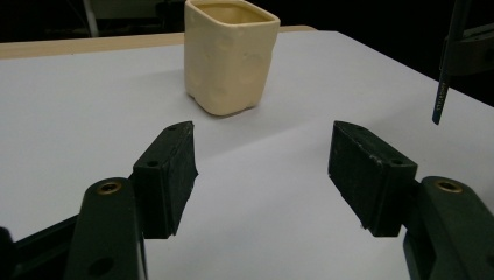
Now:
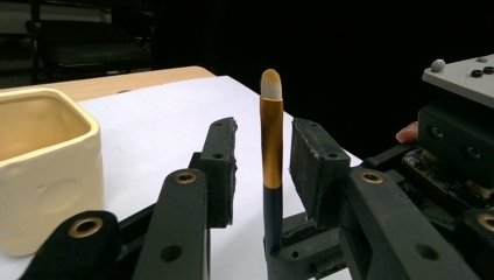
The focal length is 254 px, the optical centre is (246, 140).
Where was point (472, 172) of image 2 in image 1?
out of view
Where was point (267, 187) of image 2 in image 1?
moved
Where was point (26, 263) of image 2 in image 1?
[219, 121]
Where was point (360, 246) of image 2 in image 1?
on the gripper
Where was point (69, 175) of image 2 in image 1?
[258, 52]
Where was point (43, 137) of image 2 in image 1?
hidden
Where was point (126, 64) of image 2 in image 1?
hidden
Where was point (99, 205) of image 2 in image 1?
[261, 93]
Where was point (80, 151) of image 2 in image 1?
[269, 33]
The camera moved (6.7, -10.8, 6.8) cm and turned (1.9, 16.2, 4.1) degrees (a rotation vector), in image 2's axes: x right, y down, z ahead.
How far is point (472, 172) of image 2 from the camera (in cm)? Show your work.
In image 1: out of view, so can't triangulate
Estimated depth ≈ 12.0 cm
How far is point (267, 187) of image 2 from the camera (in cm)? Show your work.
In image 1: it moved, so can't triangulate
Estimated depth ≈ 9.5 cm
